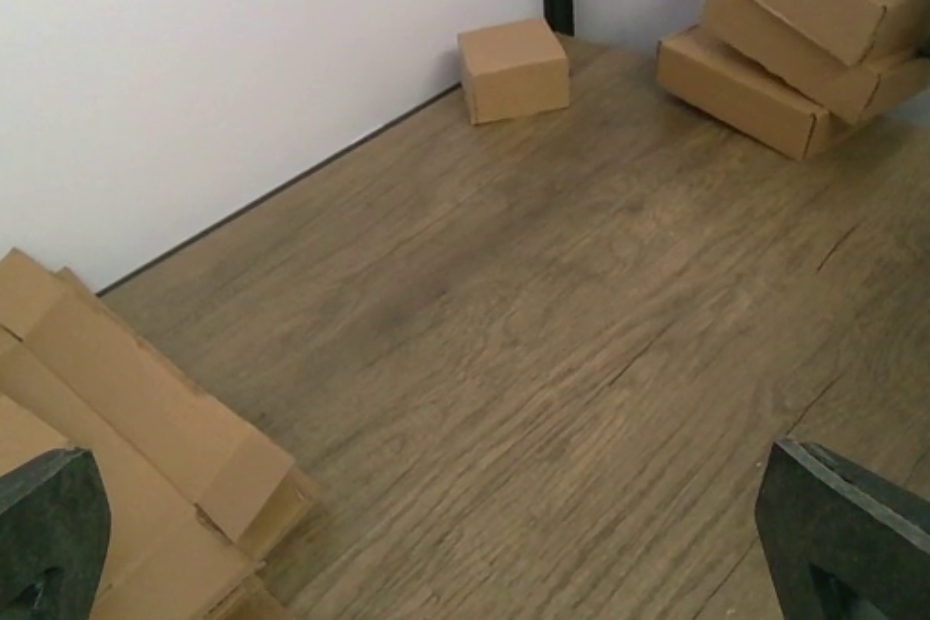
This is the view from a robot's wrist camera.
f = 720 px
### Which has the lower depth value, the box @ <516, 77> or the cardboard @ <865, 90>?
The cardboard.

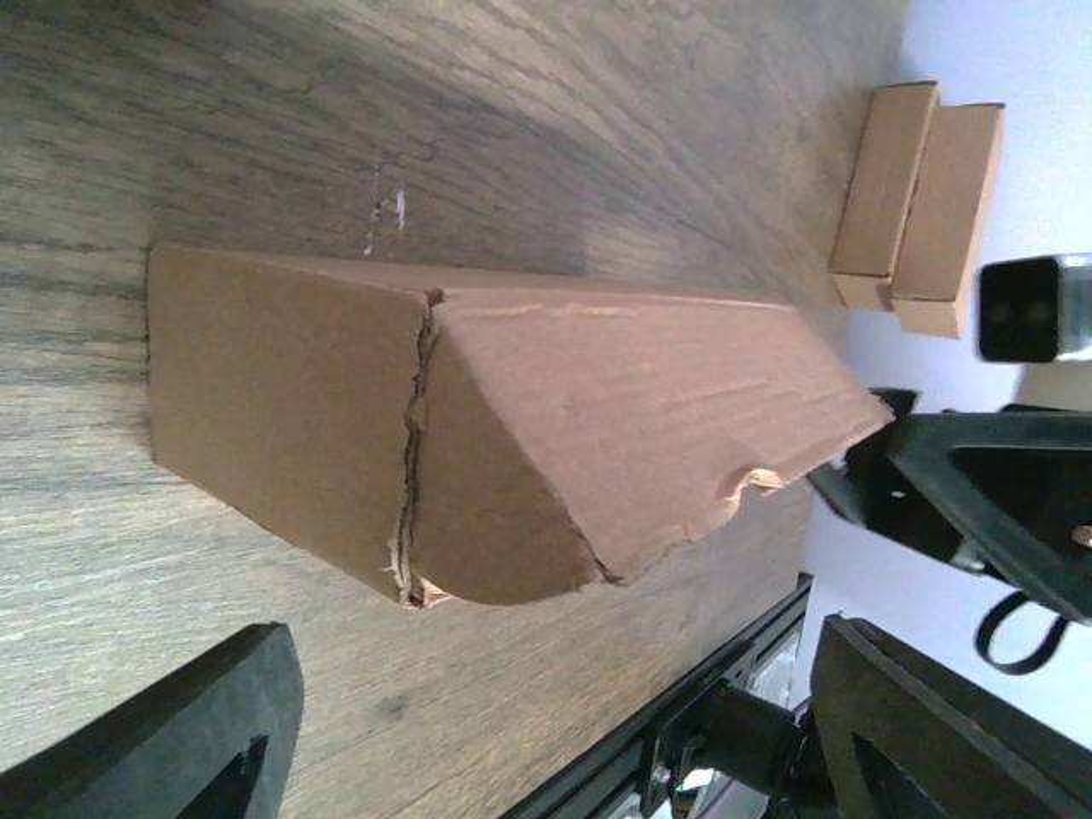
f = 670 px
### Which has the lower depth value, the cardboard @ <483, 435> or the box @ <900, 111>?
The cardboard.

